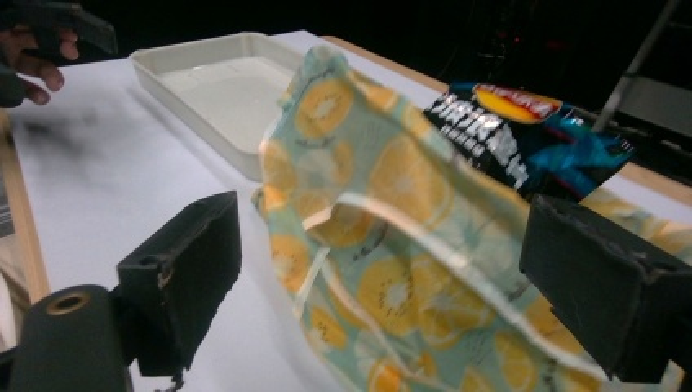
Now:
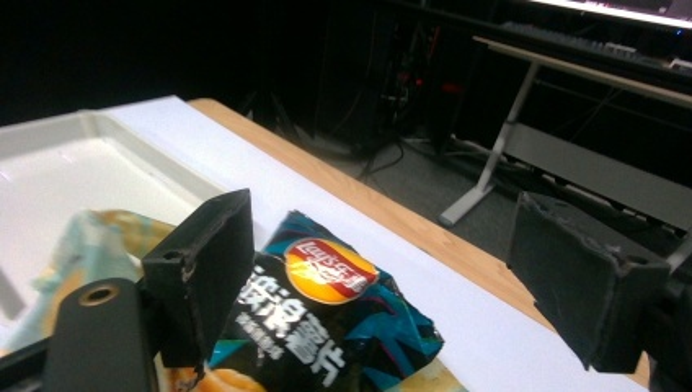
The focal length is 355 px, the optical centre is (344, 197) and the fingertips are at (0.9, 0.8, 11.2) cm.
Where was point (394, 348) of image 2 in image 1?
[571, 175]
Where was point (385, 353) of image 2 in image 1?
[559, 183]
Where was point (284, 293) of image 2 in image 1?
[480, 111]
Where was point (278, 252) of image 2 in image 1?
[466, 87]
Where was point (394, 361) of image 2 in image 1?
[569, 187]
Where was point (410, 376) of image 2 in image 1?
[589, 195]
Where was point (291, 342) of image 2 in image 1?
[491, 144]
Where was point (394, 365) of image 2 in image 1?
[569, 190]
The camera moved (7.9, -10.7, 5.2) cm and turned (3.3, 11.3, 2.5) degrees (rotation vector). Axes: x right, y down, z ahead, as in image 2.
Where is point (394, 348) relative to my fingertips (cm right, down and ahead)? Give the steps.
In image 1: (571, 175)
Lens distortion: small
Corrected for the turn = (571, 175) rotated by (-3.3, -11.3, -2.5) degrees = (481, 189)
Disparity in y = 189 - 348 = -159 px
Pixels from centre = 189 - 197 = -8 px
Depth = (focal length · move down - pixels from centre · move ahead) / disparity = (355 · (-10.7) - (-8) · 5.2) / (-159) = (-3798.5 - (-41.6)) / (-159) = -3756.9 / (-159) = 23.6 cm
Right of the camera = (x - centre x) · depth / focal length = (394 - 344) · 23.6 / 355 = 3.3 cm
Down from the camera = (y - centre y) · depth / focal length = (348 - 197) · 23.6 / 355 = 10.0 cm
Offset = (right, down, depth) - fingertips = (3.3, 10.0, 23.6) - (0.9, 0.8, 11.2) = (2.4, 9.2, 12.4) cm
Would the fingertips close on that exact spot? no
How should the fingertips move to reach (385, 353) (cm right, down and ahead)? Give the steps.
In image 1: (559, 183)
Lens distortion: small
Corrected for the turn = (559, 183) rotated by (-3.3, -11.3, -2.5) degrees = (472, 197)
Disparity in y = 197 - 353 = -156 px
Pixels from centre = 197 - 197 = 0 px
Depth = (focal length · move down - pixels from centre · move ahead) / disparity = (355 · (-10.7) - 0 · 5.2) / (-156) = (-3798.5 - 0) / (-156) = -3798.5 / (-156) = 24.3 cm
Right of the camera = (x - centre x) · depth / focal length = (385 - 344) · 24.3 / 355 = 2.8 cm
Down from the camera = (y - centre y) · depth / focal length = (353 - 197) · 24.3 / 355 = 10.7 cm
Offset = (right, down, depth) - fingertips = (2.8, 10.7, 24.3) - (0.9, 0.8, 11.2) = (1.9, 9.9, 13.1) cm
Would the fingertips close on that exact spot? no
